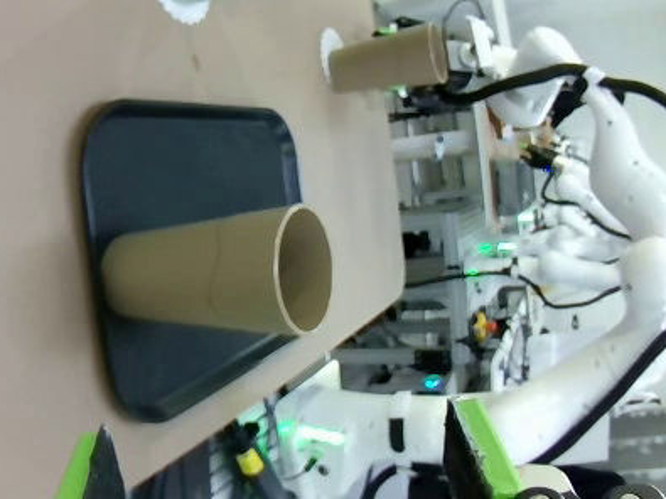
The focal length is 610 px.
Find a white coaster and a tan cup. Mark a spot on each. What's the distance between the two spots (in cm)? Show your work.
White coaster: pixel (187, 12), depth ≈ 57.8 cm
Tan cup: pixel (252, 272), depth ≈ 36.6 cm
Gap across the image ≈ 23.3 cm
Depth gap = 57.8 − 36.6 = 21.2 cm
Total distance = √(gap across the image² + depth gap²) = √(23.3² + 21.2²) = 31.5 cm
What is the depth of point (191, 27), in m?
0.584
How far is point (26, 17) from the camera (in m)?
0.409
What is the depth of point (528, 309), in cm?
276.3
